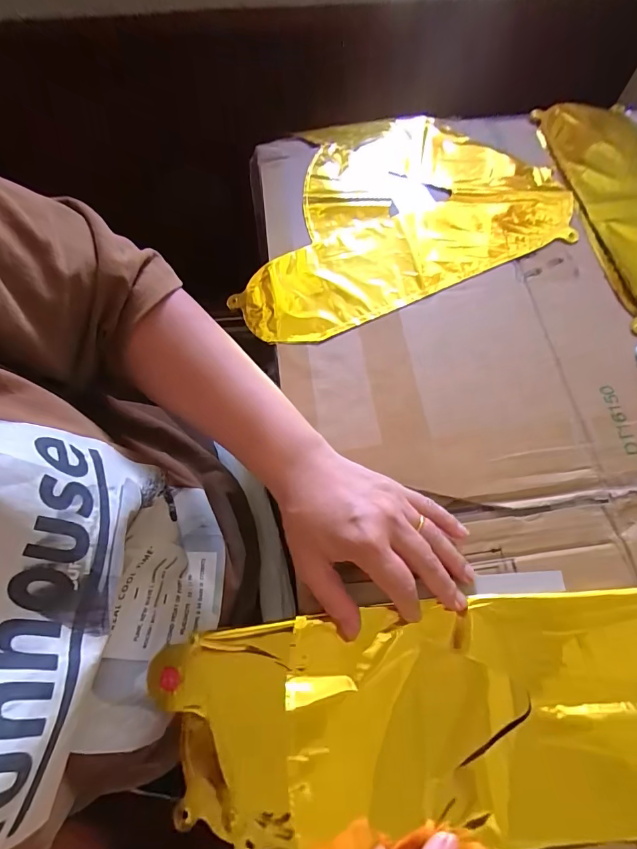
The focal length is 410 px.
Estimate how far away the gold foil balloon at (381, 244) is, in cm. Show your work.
Edge pixels: (227, 304), (555, 175)
Real size ~ 38.6 cm
Size in pixels = sqrt((555 - 227)**2 + (304 - 175)**2) = 352 px
Depth = focal length * real size / size in pixels = 410 * 38.6 / 352 = 45.0 cm
